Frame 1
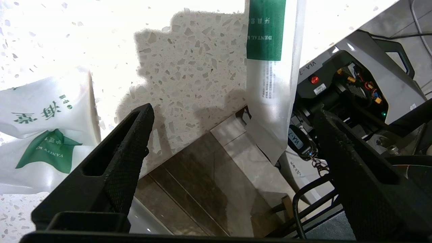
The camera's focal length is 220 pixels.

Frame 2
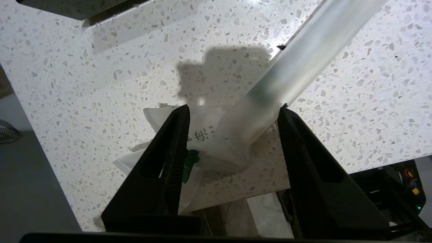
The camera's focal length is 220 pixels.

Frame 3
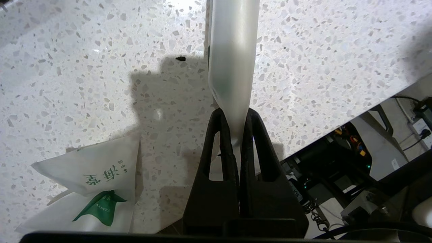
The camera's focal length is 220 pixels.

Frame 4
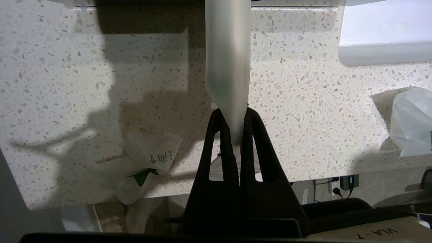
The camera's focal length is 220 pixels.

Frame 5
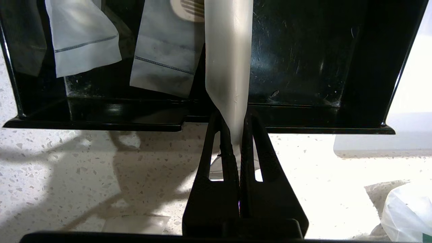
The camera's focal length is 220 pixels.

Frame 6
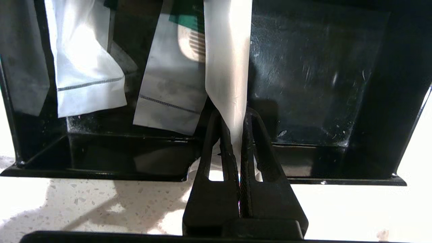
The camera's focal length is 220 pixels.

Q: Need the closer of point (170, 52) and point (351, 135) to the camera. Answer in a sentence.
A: Of point (170, 52) and point (351, 135), the lower depth value goes to point (170, 52).
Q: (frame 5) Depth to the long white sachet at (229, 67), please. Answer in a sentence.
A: The camera is separated from the long white sachet at (229, 67) by 4.3 inches.
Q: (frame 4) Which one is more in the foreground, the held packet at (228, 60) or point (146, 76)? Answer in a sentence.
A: Between the held packet at (228, 60) and point (146, 76), the lens is nearest to the held packet at (228, 60).
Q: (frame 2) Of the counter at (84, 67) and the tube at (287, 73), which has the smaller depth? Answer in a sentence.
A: Of the counter at (84, 67) and the tube at (287, 73), the shallower in depth is the tube.
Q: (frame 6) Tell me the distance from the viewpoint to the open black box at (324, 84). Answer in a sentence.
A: The open black box at (324, 84) appears at a camera distance of 5.8 inches.
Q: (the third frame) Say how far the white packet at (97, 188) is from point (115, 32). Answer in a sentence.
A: Measured point to point, the white packet at (97, 188) and point (115, 32) are 4.0 inches apart.
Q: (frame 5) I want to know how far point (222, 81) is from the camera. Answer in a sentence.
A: Seen from the camera, point (222, 81) lies at a depth of 4.4 inches.
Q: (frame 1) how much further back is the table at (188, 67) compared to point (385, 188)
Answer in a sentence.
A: Along the optical axis, the table at (188, 67) lies beyond point (385, 188) by 1.8 inches.
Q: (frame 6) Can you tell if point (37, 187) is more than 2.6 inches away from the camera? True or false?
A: true
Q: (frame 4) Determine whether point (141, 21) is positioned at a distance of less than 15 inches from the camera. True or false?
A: true
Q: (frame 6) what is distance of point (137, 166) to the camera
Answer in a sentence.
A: By my estimate, point (137, 166) is 4.5 inches from the camera.
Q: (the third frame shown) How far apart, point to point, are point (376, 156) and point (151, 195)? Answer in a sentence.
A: In the real scene, point (376, 156) and point (151, 195) are separated by 39.3 inches, point to point.
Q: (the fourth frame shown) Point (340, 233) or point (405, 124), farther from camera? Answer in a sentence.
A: Depth comparison of point (340, 233) and point (405, 124): the farther is point (340, 233).
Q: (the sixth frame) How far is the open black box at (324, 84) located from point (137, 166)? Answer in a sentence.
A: The estimated distance from point (137, 166) to the open black box at (324, 84) is 5.1 inches.
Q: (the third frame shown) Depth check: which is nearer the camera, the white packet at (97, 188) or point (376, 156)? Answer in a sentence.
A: Of the white packet at (97, 188) and point (376, 156), nearest the camera position is the white packet at (97, 188).
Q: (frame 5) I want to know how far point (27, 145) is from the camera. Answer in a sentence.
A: The camera is separated from point (27, 145) by 6.6 inches.
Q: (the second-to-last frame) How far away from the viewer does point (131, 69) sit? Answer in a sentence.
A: In camera coordinates, point (131, 69) has a depth of 5.7 inches.
